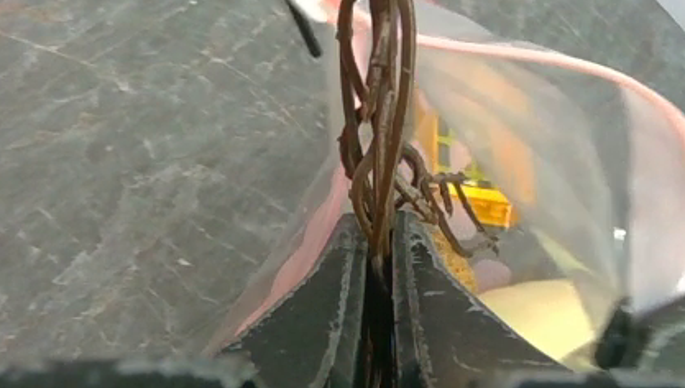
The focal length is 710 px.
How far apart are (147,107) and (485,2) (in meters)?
0.267

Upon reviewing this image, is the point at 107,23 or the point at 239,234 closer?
the point at 239,234

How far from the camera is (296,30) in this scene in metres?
0.460

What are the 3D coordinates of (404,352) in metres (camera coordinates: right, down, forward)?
(0.007, 0.018, 0.083)

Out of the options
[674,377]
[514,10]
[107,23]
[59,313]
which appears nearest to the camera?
[674,377]

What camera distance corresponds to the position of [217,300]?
371 millimetres

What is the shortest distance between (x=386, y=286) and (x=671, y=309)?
47mm

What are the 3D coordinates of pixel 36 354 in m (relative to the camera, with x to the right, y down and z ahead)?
(-0.138, 0.072, 0.337)

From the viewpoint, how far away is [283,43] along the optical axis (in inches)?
17.78

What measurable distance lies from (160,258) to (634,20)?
16.94 inches

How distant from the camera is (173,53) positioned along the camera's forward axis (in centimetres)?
42.4

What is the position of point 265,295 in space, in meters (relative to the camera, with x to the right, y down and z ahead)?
(-0.040, 0.052, 0.379)

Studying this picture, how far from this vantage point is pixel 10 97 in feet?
1.258

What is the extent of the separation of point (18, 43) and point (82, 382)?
40.9cm

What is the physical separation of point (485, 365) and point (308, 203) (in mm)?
334

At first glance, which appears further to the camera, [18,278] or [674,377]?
[18,278]

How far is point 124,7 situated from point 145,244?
0.495ft

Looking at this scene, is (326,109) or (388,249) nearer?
(388,249)

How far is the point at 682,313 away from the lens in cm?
11.2

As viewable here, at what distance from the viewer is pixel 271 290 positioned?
0.382m

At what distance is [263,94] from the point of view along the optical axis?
431 millimetres

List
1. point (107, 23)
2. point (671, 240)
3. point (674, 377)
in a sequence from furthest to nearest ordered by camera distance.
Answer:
point (107, 23) → point (671, 240) → point (674, 377)

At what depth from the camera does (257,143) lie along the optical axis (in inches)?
16.35
